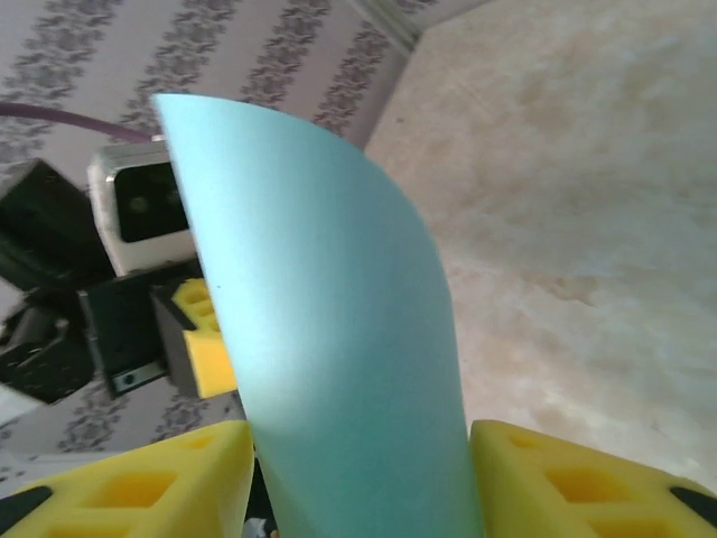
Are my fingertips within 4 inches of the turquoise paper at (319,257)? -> yes
